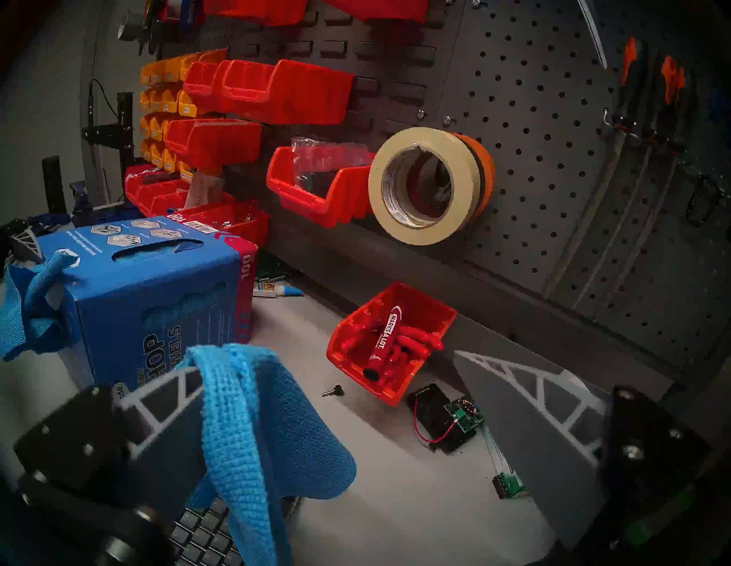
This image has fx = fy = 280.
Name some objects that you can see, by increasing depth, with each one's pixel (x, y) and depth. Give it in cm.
- blue shop towel box: [137, 293]; 25.5 cm
- red plastic bin: [364, 10]; 29.7 cm
- masking tape roll: [391, 204]; 30.5 cm
- red marker: [382, 349]; 31.3 cm
- red plastic bin: [347, 198]; 31.4 cm
- green circuit board: [468, 416]; 36.0 cm
- red plastic bin: [420, 310]; 41.3 cm
- red plastic bin: [202, 142]; 43.9 cm
- red plastic bin: [243, 219]; 54.2 cm
- yellow plastic bin: [170, 96]; 58.5 cm

